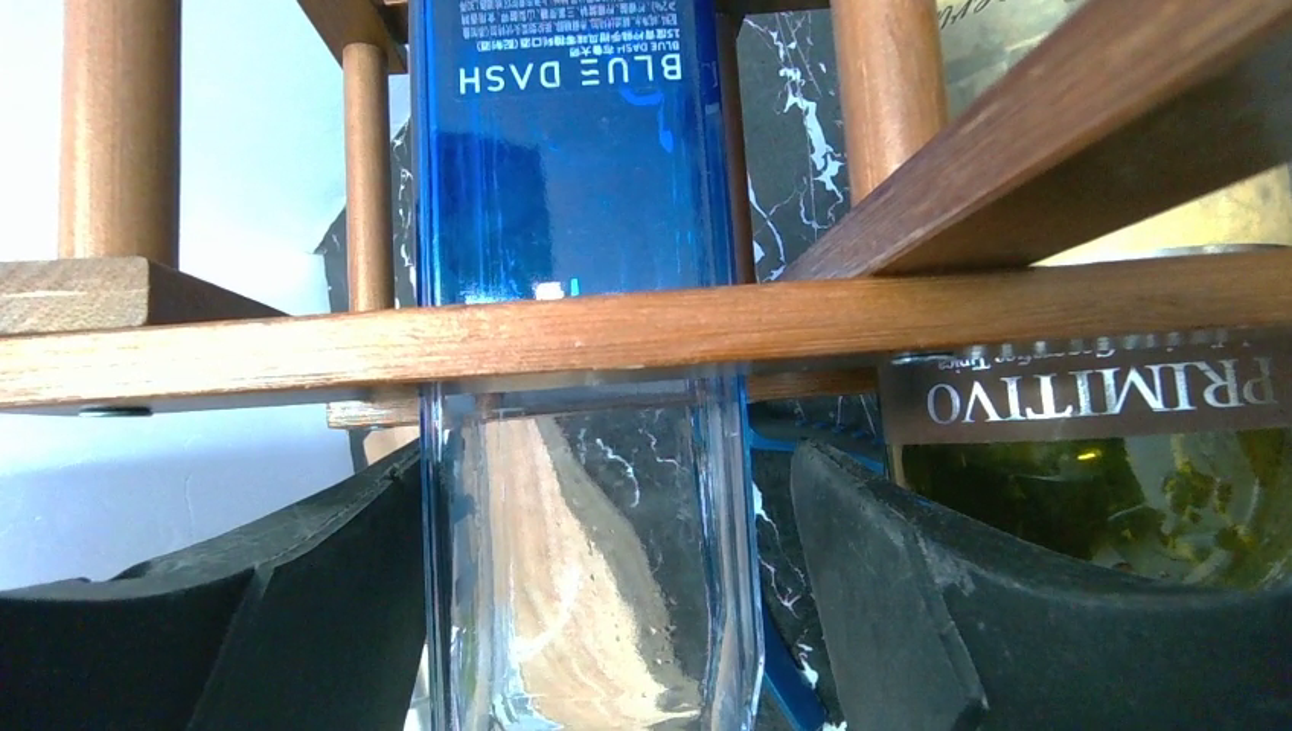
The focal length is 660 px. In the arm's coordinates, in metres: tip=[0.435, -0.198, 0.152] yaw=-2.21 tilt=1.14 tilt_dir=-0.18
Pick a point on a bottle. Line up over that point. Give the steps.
Bottle: pixel (594, 570)
Going straight down, the gripper lands at: (869, 439)
Gap right in the image ≈ 0.024 m, after correcting for the viewing angle (in raw pixels, the point is left of the landing spot)
Gap up in the image ≈ -0.019 m
Image right, in the arm's axes = (cos(yaw), sin(yaw)) = (cos(-2.21), sin(-2.21)) = (-0.597, -0.803)
Image up, in the arm's axes = (-sin(yaw), cos(yaw)) = (0.803, -0.597)
Move = gap right × image right + gap up × image up = 0.024 × (-0.597, -0.803) + (-0.019) × (0.803, -0.597) = (-0.030, -0.008) m
Target = tip + move = (0.435, -0.198) + (-0.030, -0.008) = (0.405, -0.206) m
Length of the move = √((-0.030)² + (-0.008)²) = 0.031 m
Lined up to begin with (within 0.02 m)? 0.031 ≥ 0.02, so no
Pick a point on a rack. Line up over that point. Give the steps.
Rack: pixel (1137, 114)
Going straight down, the gripper lands at: (869, 439)
Gap right in the image ≈ 0.102 m
Gap up in the image ≈ 0.026 m
Image right, in the arm's axes = (cos(yaw), sin(yaw)) = (cos(-2.21), sin(-2.21)) = (-0.597, -0.803)
Image up, in the arm's axes = (-sin(yaw), cos(yaw)) = (0.803, -0.597)
Move = gap right × image right + gap up × image up = 0.102 × (-0.597, -0.803) + 0.026 × (0.803, -0.597) = (-0.040, -0.097) m
Target = tip + move = (0.435, -0.198) + (-0.040, -0.097) = (0.395, -0.295) m
Length of the move = √((-0.040)² + (-0.097)²) = 0.105 m
Lined up to begin with (within 0.02 m)? 0.105 ≥ 0.02, so no
